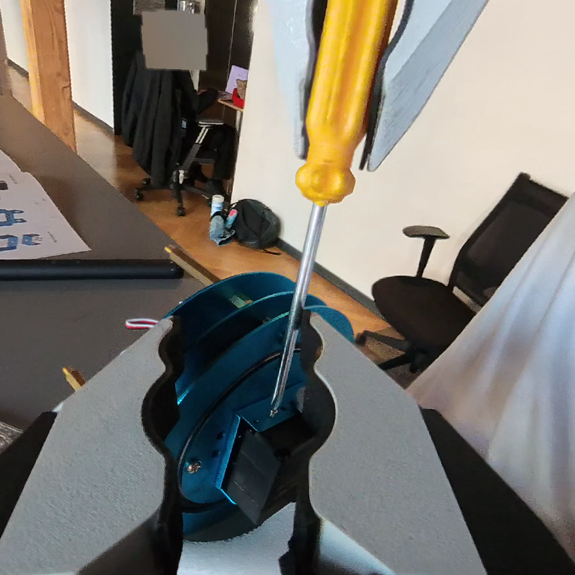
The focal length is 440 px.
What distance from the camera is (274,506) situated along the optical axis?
6.36 inches

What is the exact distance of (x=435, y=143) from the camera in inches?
93.08

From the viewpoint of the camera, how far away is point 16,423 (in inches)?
8.71

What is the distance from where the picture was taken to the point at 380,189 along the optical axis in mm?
2650

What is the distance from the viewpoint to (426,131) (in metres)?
2.39

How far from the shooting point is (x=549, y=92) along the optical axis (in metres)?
2.00

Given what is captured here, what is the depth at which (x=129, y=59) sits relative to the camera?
16.346 ft

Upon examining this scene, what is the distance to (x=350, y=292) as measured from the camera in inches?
117.35

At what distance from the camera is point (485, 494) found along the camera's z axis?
74 mm
